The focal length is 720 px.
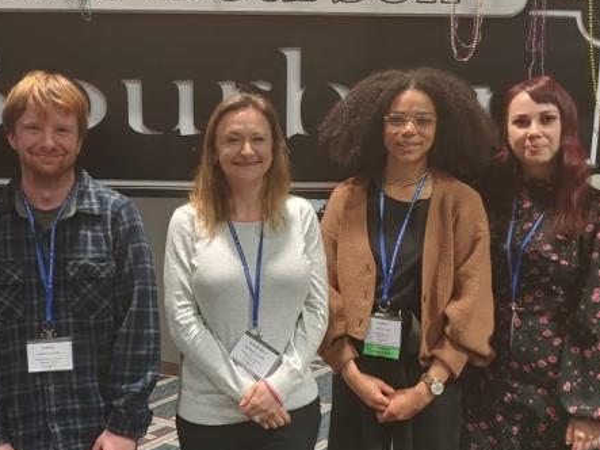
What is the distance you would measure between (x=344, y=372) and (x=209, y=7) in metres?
1.14

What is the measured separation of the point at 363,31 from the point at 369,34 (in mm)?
18

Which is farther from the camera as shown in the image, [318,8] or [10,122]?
[318,8]

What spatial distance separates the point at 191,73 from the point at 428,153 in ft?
2.52

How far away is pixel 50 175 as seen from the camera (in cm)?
161

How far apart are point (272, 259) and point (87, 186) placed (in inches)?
18.6

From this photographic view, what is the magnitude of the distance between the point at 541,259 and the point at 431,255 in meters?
0.29

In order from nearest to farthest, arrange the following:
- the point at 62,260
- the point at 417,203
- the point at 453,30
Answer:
the point at 62,260, the point at 417,203, the point at 453,30

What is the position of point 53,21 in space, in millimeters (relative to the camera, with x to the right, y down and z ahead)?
(-734, -606, 2124)

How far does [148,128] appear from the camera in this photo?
7.19ft

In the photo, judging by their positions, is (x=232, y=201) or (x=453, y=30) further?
(x=453, y=30)

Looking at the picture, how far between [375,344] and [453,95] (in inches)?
26.0

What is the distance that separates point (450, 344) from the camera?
1821 mm

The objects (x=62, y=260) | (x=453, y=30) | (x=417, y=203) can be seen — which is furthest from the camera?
(x=453, y=30)

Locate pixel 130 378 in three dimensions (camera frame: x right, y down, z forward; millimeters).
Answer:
(-390, 355, 1609)

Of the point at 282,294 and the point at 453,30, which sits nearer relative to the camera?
the point at 282,294

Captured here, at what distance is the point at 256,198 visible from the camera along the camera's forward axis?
178cm

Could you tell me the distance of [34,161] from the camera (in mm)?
1575

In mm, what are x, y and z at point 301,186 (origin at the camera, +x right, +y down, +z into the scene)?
(2, -118, 2235)

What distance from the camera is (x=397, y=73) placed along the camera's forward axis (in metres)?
1.92

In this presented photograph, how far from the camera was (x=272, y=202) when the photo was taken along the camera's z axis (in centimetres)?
177

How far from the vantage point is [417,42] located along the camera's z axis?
2.26m

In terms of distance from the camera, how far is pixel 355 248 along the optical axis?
1857mm
